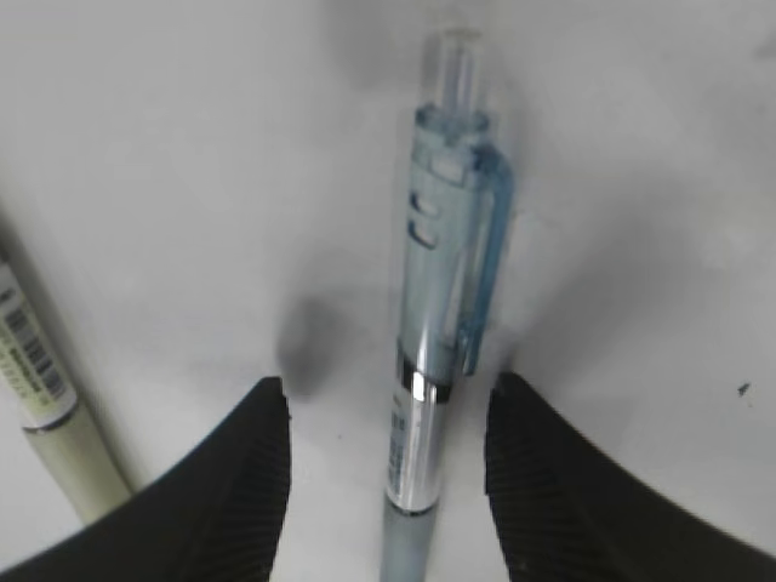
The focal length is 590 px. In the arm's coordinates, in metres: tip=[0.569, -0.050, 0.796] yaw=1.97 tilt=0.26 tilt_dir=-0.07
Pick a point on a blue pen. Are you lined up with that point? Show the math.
Blue pen: at (435, 388)
Spot straight below the gripper: (384, 392)
Error right in the picture ≈ 0.011 m
Error up in the picture ≈ 0.010 m
Picture right, in the arm's axes = (cos(yaw), sin(yaw)) = (cos(1.97), sin(1.97)) = (-0.389, 0.921)
Picture up, in the arm's axes = (-sin(yaw), cos(yaw)) = (-0.921, -0.389)
Move = error right × picture right + error up × picture up = 0.011 × (-0.389, 0.921) + 0.010 × (-0.921, -0.389) = (-0.013, 0.006) m
Target = tip + move = (0.569, -0.050) + (-0.013, 0.006) = (0.556, -0.044) m
Length of the move = √((-0.013)² + 0.006²) = 0.014 m
Lined up (within 0.02 m)? 0.014 < 0.02, so yes
